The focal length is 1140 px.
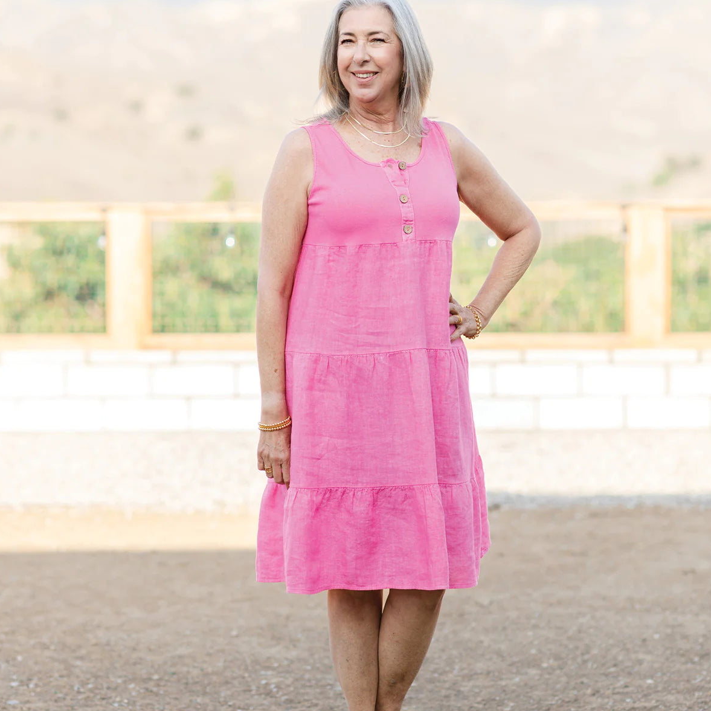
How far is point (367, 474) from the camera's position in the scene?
2792 mm

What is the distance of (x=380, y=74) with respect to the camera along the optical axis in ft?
9.19

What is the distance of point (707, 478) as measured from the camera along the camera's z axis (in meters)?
7.55

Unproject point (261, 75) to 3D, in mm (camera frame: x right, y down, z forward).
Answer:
(-5313, -15768, 64278)

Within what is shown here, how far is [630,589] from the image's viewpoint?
502 centimetres

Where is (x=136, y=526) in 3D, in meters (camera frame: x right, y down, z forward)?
(-1.24, 0.97, 6.49)

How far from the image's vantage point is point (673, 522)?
6.46 metres

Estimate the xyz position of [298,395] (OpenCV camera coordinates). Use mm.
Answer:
(-140, 100, 2803)

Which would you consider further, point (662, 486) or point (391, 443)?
point (662, 486)

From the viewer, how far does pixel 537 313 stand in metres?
9.17

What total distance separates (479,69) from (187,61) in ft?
58.9

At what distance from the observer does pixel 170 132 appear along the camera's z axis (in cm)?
5446

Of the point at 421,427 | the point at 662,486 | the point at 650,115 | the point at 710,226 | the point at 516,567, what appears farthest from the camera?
the point at 650,115

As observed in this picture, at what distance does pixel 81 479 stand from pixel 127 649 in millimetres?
3501

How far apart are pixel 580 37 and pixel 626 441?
63714mm

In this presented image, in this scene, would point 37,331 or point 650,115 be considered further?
point 650,115

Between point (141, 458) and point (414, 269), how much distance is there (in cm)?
571

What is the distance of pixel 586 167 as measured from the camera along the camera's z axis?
57.3m

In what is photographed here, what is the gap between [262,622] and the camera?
4.55 metres

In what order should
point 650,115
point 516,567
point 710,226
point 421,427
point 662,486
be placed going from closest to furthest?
point 421,427 < point 516,567 < point 662,486 < point 710,226 < point 650,115

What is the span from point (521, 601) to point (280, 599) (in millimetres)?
1028

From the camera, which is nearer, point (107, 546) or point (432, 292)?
point (432, 292)

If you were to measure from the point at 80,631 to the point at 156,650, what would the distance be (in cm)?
41
